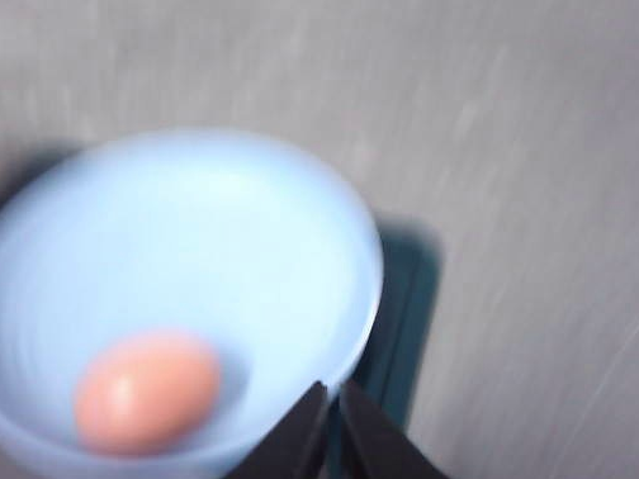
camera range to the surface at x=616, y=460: 10.1 in
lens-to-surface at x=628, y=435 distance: 10.4 in
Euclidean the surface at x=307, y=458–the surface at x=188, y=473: 6.7 in
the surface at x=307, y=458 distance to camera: 3.4 in
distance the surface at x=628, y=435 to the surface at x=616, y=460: 0.6 in
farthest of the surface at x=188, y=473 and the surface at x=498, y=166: the surface at x=498, y=166
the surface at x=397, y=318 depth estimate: 12.1 in
